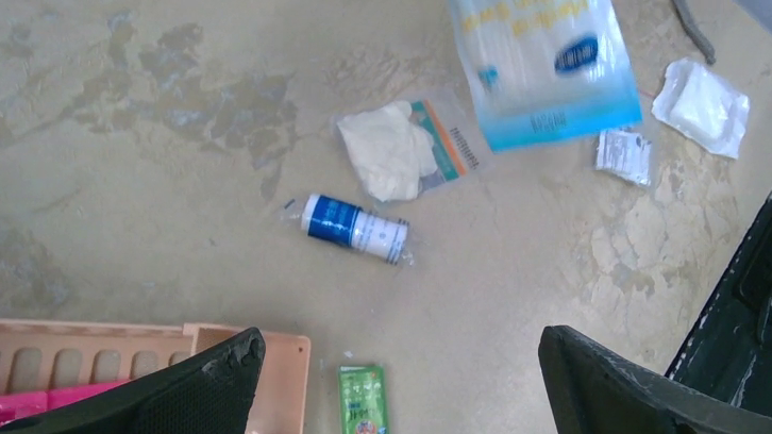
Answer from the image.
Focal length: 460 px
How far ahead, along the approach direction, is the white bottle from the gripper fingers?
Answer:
approx. 175 mm
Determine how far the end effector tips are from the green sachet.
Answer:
approx. 207 mm
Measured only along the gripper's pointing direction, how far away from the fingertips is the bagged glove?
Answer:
approx. 251 mm
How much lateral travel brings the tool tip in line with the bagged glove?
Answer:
left: 24 mm
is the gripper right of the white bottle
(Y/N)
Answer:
Y
